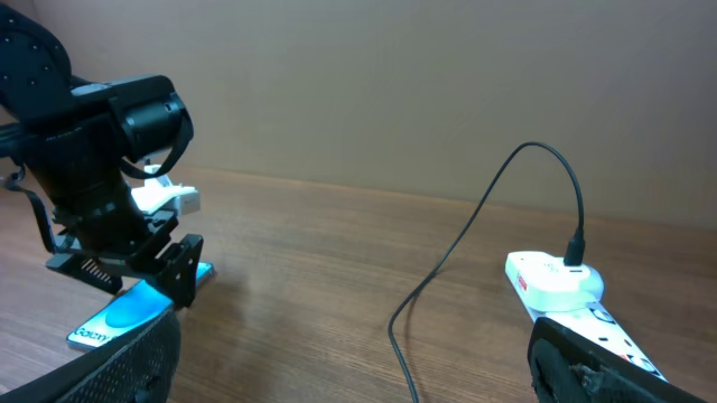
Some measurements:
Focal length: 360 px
Is the distance from the camera to the surface at (452, 152) smaller than the distance from the camera to the surface at (596, 245)?

nope

So which is further, the surface at (534, 96) or the surface at (196, 253)?

surface at (534, 96)

Which one's nearer, the surface at (379, 242) or the surface at (336, 37)?

surface at (379, 242)

How far does the surface at (203, 355) lie from the point of view of this shot? Give it in cm. Digits only.

32.8

Now find how far the surface at (196, 253) is from the surface at (336, 37). Give it in cm. Digits only.

40.6

how far is the surface at (452, 152) from the surface at (379, 242) in real life
Give it in cm. Digits only.

20.5

distance the surface at (534, 96) and the surface at (596, 245)
Give it in cm. Digits only.

22.0

